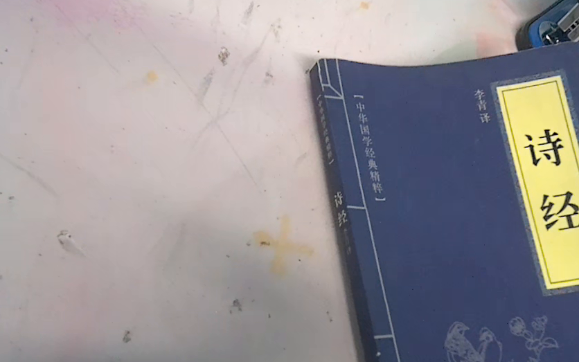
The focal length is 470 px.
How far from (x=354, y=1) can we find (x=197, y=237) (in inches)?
6.01

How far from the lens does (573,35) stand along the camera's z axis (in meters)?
0.271

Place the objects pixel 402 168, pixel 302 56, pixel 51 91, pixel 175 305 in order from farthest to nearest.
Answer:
pixel 302 56, pixel 402 168, pixel 51 91, pixel 175 305

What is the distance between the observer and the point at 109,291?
0.500ft

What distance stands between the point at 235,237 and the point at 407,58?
0.448ft

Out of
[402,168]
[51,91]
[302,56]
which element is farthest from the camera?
[302,56]

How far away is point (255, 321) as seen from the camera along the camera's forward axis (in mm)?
162

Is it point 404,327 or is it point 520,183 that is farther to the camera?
point 520,183

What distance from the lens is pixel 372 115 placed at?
208mm

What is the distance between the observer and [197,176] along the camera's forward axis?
0.181 m

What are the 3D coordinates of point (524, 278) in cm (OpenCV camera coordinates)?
(10.1, 4.0, 18.9)

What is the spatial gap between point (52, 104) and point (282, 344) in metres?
0.115

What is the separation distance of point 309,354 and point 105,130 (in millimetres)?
107

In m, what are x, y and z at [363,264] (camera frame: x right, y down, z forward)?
(0.029, 0.031, 0.174)

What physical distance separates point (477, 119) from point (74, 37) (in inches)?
6.81

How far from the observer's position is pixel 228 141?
0.193 meters

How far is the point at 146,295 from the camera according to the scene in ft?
0.510

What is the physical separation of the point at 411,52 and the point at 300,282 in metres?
0.140

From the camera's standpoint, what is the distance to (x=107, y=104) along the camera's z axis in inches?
7.23

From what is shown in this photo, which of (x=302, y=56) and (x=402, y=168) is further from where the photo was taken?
(x=302, y=56)

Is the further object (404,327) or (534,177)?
(534,177)

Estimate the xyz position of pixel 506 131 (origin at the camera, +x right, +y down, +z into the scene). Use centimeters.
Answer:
(10.0, -2.0, 21.3)

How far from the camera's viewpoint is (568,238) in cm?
19.6
